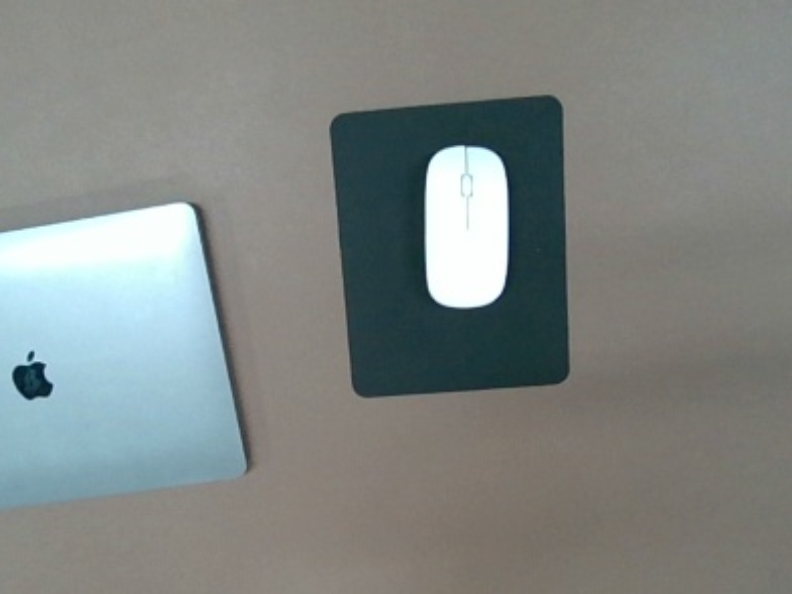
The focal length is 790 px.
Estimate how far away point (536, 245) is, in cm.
57.5
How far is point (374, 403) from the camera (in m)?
0.607
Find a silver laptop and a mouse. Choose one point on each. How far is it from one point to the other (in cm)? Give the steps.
Silver laptop: pixel (43, 362), depth ≈ 59.8 cm
Mouse: pixel (465, 174), depth ≈ 54.1 cm
Difference in the image plane ≈ 34.2 cm
Depth difference = 59.8 − 54.1 = 5.7 cm
Distance = √(difference in the image plane² + depth difference²) = √(34.2² + 5.7²) = 34.7 cm
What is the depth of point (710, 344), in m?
0.587
